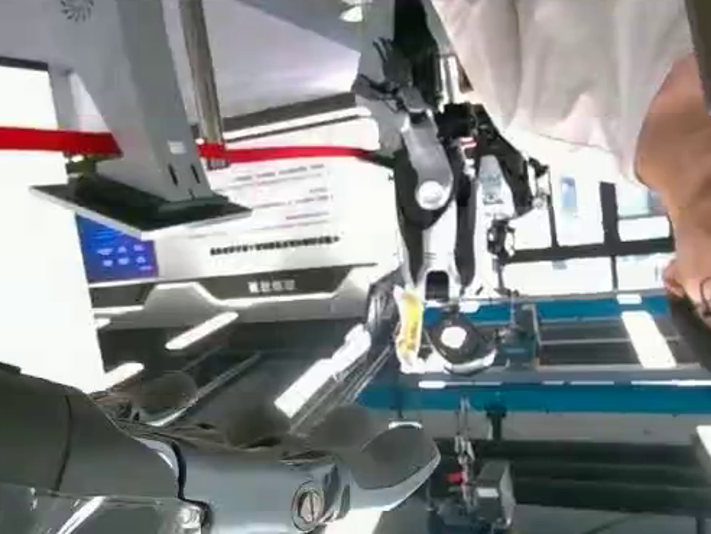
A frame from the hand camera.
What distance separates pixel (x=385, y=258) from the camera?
8350 millimeters

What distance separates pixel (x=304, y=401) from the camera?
4968 millimeters

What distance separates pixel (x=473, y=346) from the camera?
2321 millimeters

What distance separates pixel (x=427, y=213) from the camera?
1937 millimeters

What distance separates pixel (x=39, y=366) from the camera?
3488 millimeters

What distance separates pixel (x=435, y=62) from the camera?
2023 millimeters

